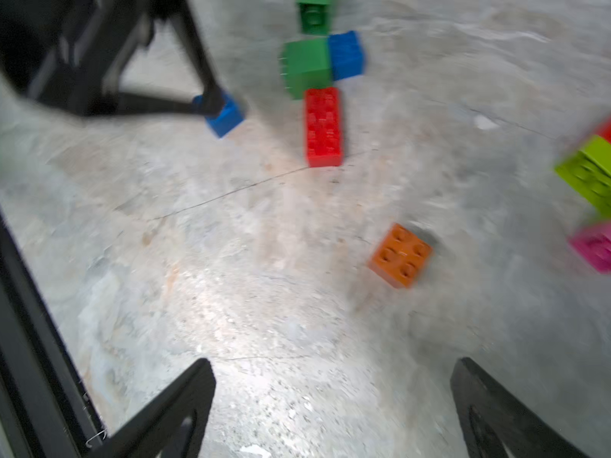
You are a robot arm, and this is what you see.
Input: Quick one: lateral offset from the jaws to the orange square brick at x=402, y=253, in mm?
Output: 52 to the right
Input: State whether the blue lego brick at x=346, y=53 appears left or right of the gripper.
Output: right
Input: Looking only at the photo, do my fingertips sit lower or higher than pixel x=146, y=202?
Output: lower
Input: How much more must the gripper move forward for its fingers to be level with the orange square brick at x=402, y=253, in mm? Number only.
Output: 91
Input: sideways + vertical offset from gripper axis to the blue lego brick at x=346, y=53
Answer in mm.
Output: 16 to the right, then 116 up
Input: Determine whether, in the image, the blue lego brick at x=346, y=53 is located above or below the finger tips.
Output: above
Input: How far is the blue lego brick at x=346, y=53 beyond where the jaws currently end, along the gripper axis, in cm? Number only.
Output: 22.5
